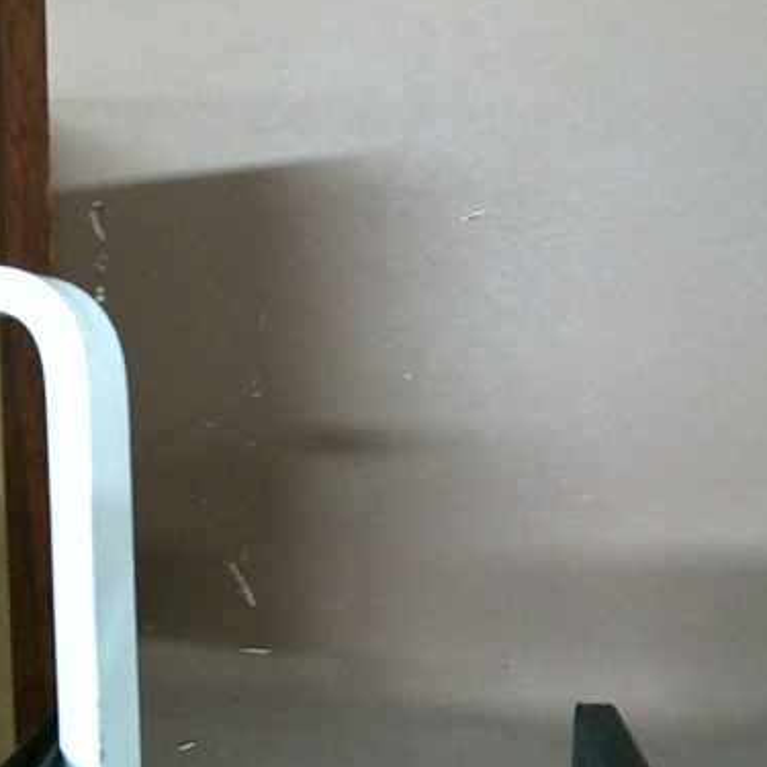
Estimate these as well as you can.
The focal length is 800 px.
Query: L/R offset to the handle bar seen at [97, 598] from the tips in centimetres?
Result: 3.5 centimeters left
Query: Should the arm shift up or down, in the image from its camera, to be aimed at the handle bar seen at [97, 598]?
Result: Up
